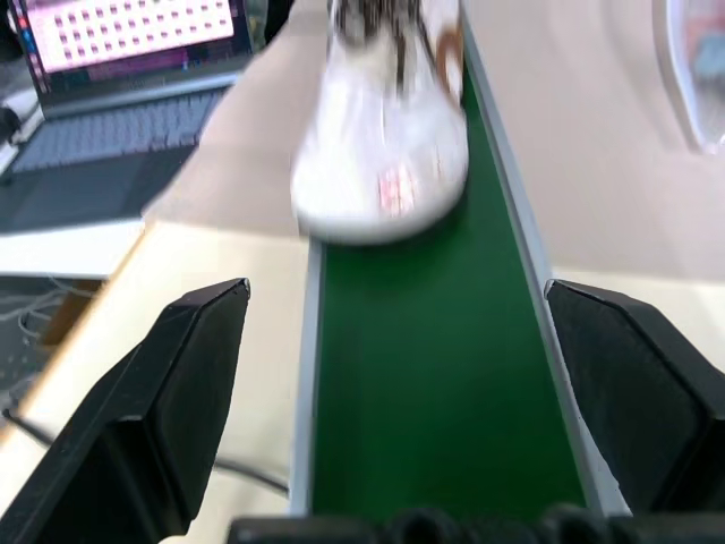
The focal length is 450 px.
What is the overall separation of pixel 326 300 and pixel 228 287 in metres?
0.057

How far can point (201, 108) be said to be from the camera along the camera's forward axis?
0.568 metres

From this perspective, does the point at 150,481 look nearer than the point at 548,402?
Yes

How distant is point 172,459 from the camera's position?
0.064m

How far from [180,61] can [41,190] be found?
9.57 inches

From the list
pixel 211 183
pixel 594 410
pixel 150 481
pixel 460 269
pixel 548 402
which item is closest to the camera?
pixel 150 481

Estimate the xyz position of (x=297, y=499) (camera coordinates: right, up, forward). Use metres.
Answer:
(-0.016, -0.058, 0.115)

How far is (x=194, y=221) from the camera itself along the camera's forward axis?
305mm

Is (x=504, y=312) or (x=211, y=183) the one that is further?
(x=211, y=183)

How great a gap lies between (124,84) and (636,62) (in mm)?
600

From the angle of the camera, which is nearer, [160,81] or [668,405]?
[668,405]

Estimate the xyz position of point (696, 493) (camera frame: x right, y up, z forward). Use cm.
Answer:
(4.8, -3.2, 6.4)

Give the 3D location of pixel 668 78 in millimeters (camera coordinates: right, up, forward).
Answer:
(213, 136, 306)

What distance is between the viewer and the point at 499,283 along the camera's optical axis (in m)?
0.149

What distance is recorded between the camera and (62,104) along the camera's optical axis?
0.597m

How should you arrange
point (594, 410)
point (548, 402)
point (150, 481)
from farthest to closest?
1. point (548, 402)
2. point (594, 410)
3. point (150, 481)

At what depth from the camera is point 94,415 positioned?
0.060 m

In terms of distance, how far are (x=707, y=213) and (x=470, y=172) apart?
0.162 metres

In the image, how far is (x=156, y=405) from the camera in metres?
0.061

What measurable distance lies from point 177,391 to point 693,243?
0.883ft

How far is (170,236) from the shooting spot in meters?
0.298

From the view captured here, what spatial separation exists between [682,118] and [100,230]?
1.703 feet

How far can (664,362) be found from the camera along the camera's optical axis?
67mm
